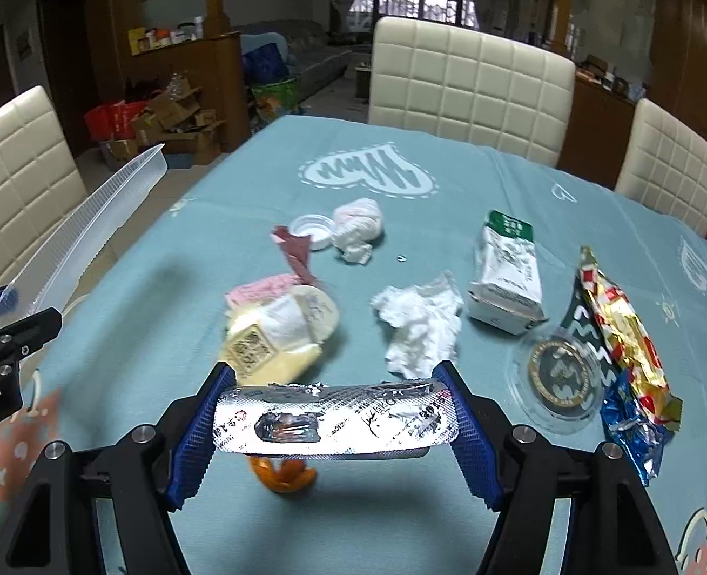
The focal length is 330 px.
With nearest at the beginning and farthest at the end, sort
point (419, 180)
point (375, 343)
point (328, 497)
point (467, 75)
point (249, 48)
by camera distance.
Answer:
point (328, 497) < point (375, 343) < point (419, 180) < point (467, 75) < point (249, 48)

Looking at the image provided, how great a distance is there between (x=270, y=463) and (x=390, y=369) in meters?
0.10

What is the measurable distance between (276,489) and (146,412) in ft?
0.34

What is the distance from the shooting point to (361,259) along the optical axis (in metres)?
0.28

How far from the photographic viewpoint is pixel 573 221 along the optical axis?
1.188 ft

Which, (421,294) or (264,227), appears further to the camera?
(264,227)

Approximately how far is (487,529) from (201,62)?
7.906 ft

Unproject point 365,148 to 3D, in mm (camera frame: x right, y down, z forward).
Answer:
(20, -199, 449)

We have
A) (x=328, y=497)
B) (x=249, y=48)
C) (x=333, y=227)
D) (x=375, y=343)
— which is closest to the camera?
(x=328, y=497)

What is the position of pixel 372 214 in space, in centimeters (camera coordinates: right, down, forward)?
(1.7, -6.3, 28.6)

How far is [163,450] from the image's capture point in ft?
0.21

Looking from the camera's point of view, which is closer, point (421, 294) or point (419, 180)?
point (421, 294)

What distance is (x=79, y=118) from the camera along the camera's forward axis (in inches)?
81.58

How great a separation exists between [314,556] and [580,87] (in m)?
2.10

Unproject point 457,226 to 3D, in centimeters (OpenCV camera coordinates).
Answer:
(10.8, -6.3, 33.0)

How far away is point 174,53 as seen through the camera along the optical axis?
1.58m

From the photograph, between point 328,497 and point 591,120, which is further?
point 591,120

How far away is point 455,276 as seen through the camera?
0.28 metres

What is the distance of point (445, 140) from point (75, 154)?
11.664 ft

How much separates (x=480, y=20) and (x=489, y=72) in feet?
17.27

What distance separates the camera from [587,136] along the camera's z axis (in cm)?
141.8

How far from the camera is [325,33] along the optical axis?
14.332 feet

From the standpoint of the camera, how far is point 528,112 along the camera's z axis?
50.5cm
